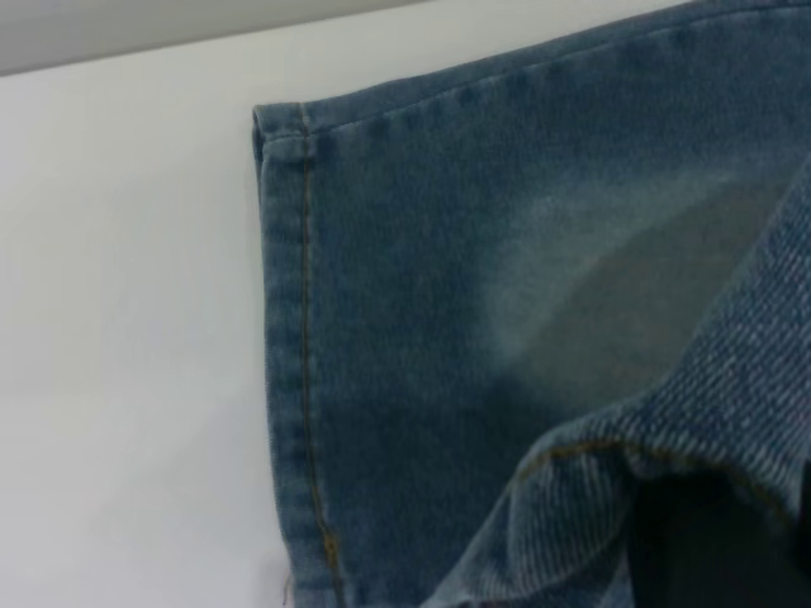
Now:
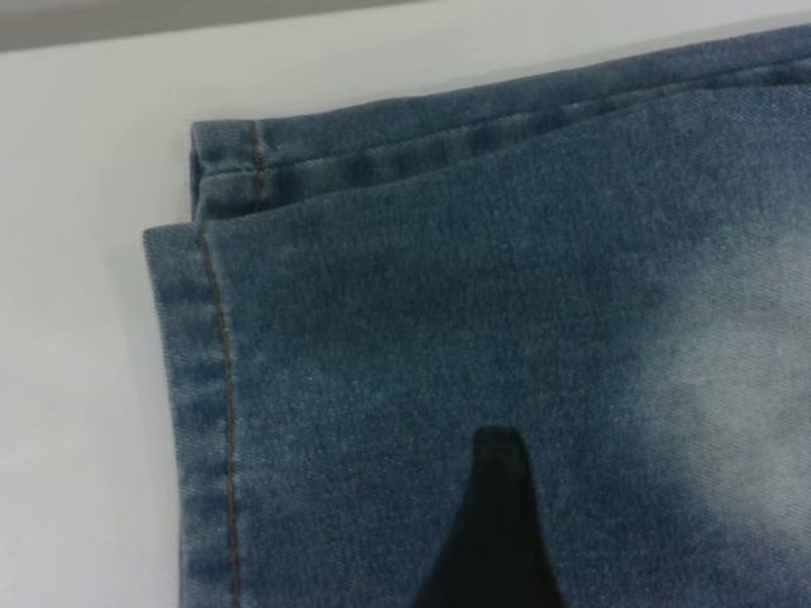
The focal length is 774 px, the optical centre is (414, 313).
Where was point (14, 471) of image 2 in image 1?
[57, 379]
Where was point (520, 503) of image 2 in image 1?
on the gripper
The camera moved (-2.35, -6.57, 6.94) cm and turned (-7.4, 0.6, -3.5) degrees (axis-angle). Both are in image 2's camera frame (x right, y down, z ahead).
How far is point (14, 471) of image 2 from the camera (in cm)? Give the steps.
Match in image 1: (57, 379)
Lens distortion: small
With the camera's turn undone = (57, 379) rotated by (7.4, -0.6, 3.5) degrees = (47, 257)
Disparity in y = 257 - 471 = -214 px
Pixels from centre = 257 - 313 = -56 px
Depth = (focal length * move down - pixels from centre * move ahead) / disparity = (774 * (-6.57) - (-56) * 6.94) / (-214) = (-5085.18 - (-388.64)) / (-214) = -4696.54 / (-214) = 21.9 cm
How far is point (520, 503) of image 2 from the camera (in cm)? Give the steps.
Match in image 1: it moves with the camera, so can't triangulate
Depth by eye: about 10.1 cm
